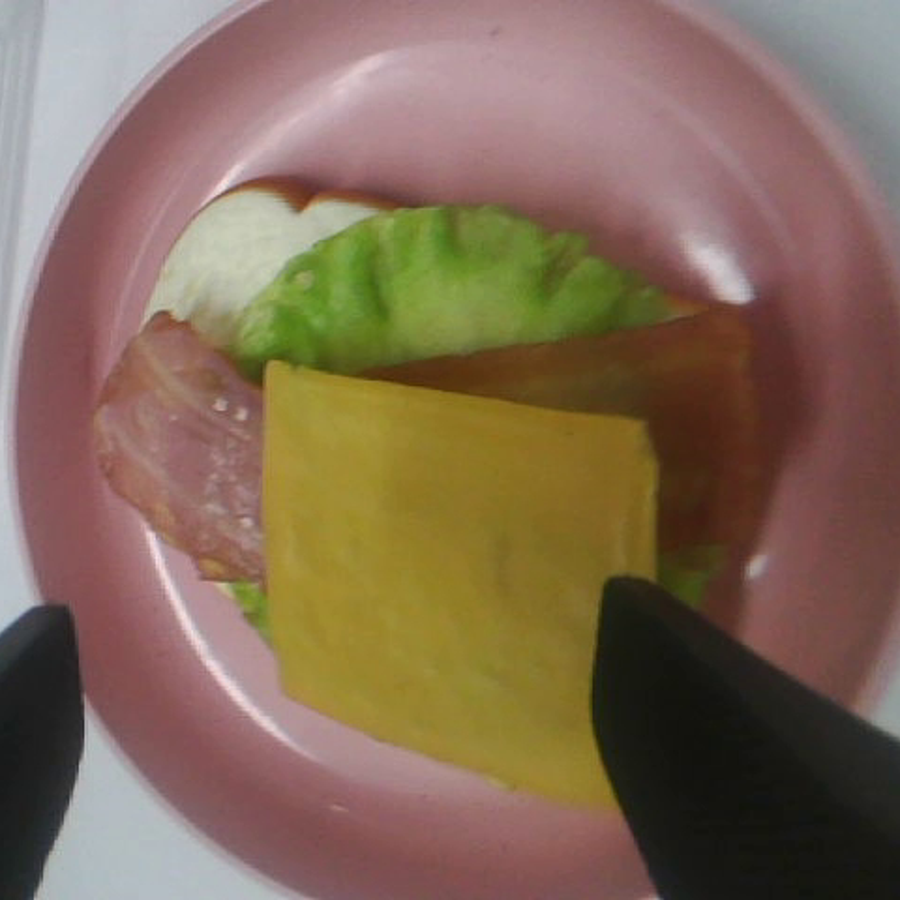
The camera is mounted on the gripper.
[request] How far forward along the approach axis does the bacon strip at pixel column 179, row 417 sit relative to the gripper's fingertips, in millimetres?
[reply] 104
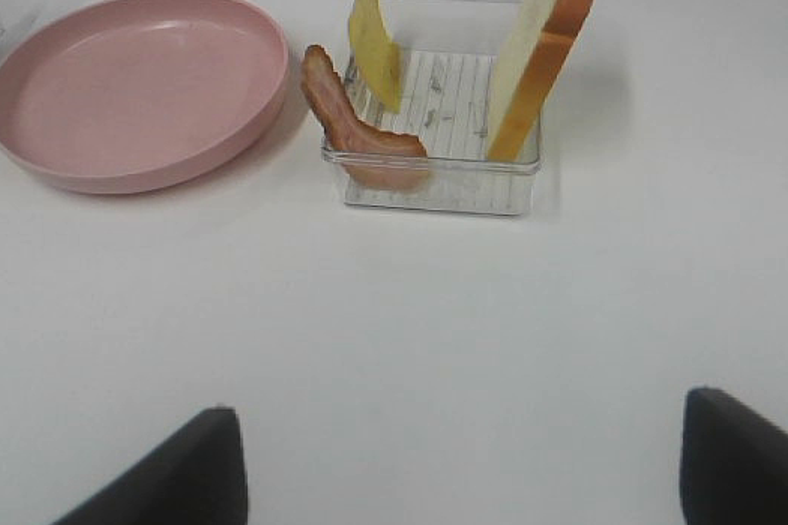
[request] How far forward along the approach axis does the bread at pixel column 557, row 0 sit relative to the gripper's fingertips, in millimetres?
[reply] 337
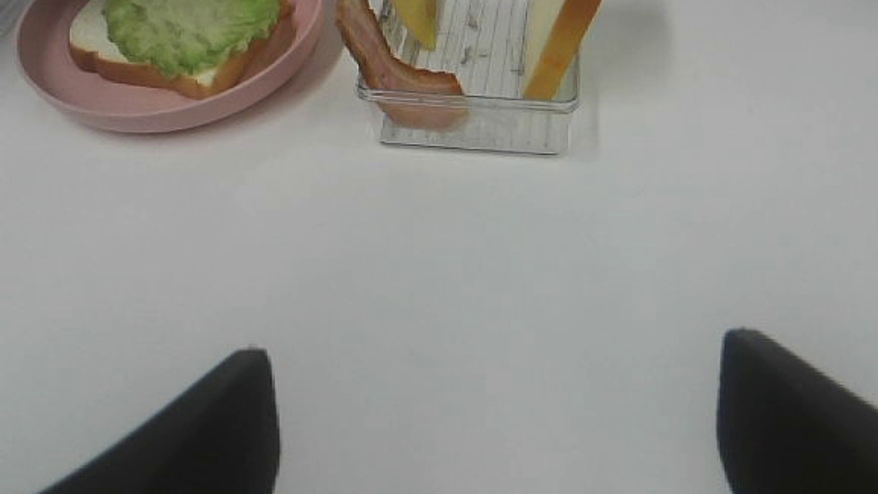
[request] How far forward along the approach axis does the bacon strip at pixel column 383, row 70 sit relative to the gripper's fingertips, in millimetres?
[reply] 352
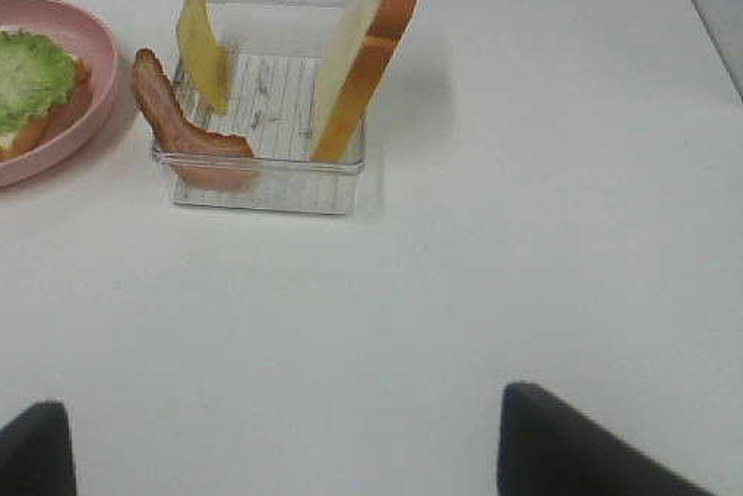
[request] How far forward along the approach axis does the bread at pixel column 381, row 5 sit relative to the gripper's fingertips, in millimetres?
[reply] 337
